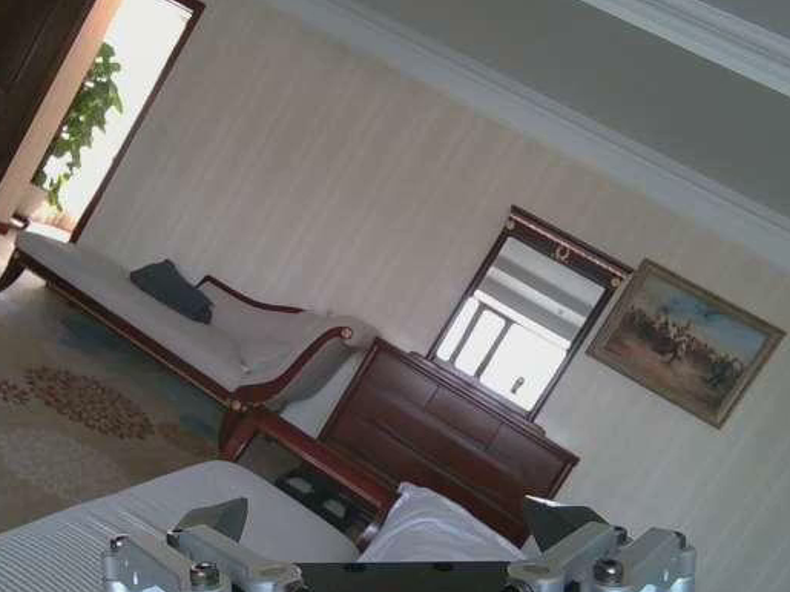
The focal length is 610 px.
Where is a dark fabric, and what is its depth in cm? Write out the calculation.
Position in the image: (158, 279)
Opposite edges: (146, 265), (203, 323)
Span in the image = sqrt((203 - 146)^2 + (323 - 265)^2) = 81 px
Actual span: about 45.2 cm
Distance = focal length * actual span / span in the image = 610 * 45.2 / 81 = 340.4 cm
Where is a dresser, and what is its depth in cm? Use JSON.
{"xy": [407, 417], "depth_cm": 300.7}
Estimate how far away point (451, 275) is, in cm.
343.2
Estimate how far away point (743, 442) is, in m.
3.144
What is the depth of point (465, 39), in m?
3.183
